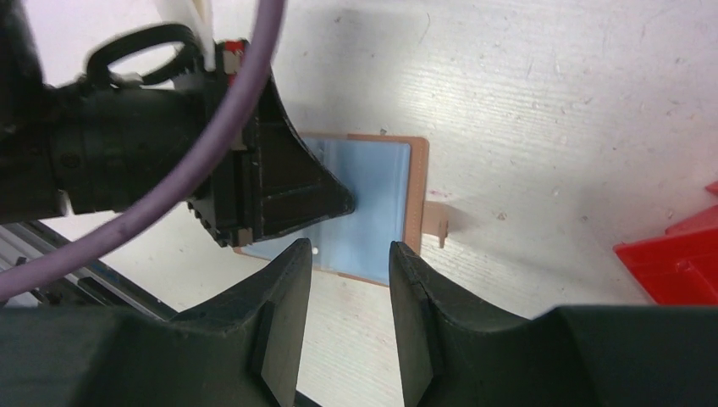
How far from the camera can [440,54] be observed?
230 mm

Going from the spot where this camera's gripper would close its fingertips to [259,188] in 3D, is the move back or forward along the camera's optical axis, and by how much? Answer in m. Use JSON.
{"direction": "forward", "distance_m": 0.041}

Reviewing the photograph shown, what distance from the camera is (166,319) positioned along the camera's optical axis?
1.179ft

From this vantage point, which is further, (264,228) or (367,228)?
(367,228)

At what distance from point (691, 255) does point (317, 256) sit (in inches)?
8.35

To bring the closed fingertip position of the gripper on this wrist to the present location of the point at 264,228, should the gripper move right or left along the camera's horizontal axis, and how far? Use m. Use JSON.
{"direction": "left", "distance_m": 0.048}

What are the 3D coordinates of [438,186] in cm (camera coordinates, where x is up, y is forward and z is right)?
(1.0, 23.9, 5.3)

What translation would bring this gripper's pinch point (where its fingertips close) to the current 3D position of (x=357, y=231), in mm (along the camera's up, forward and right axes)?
(-2, 114, 4)

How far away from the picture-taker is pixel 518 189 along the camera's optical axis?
218 mm

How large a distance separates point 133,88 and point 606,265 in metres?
0.258

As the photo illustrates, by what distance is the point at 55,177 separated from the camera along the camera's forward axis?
0.143 meters

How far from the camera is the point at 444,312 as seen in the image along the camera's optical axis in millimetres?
75

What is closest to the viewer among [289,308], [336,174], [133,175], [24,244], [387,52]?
[289,308]

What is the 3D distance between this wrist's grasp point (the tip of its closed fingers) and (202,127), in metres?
0.087

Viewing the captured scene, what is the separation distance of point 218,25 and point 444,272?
10.53 inches

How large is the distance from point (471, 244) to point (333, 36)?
0.567ft

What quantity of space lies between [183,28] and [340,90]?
0.122 meters

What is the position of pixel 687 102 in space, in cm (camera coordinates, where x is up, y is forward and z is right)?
(5.0, 18.1, 16.5)

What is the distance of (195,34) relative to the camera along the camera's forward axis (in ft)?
0.541

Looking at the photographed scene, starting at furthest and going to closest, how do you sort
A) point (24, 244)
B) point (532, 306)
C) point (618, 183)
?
point (24, 244)
point (532, 306)
point (618, 183)

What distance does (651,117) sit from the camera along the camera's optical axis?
18.7cm

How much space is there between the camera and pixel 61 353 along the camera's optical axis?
0.031 meters

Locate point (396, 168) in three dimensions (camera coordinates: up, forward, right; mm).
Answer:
(23, 249, 27)

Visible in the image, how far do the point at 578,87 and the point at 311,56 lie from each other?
0.176m

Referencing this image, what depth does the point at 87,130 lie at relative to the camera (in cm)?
14.5

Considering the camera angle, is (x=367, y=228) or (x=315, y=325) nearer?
(x=367, y=228)

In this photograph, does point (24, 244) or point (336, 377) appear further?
point (24, 244)
